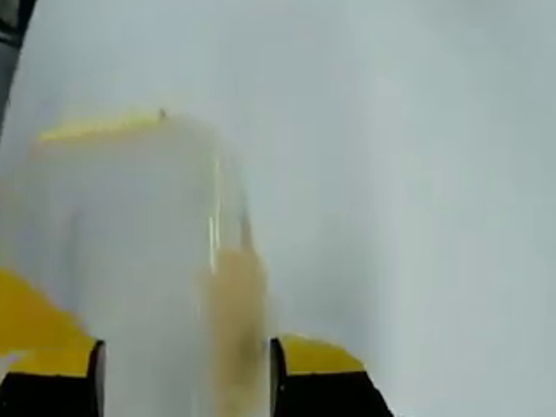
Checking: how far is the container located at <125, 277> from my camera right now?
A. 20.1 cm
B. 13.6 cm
A.
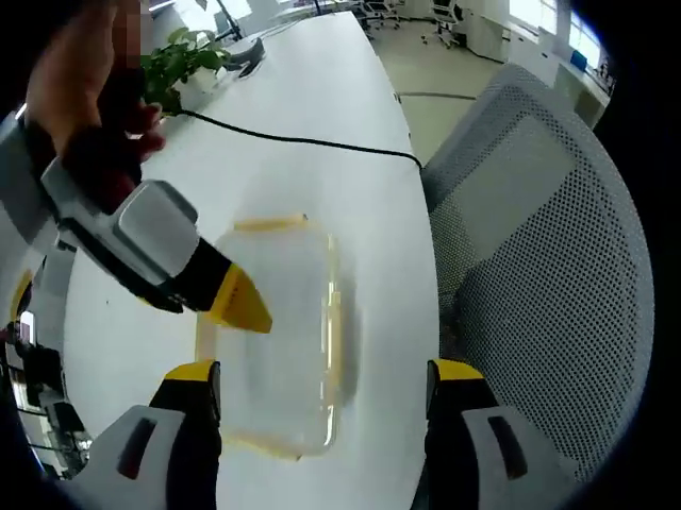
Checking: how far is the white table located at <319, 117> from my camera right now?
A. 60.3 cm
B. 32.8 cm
B.
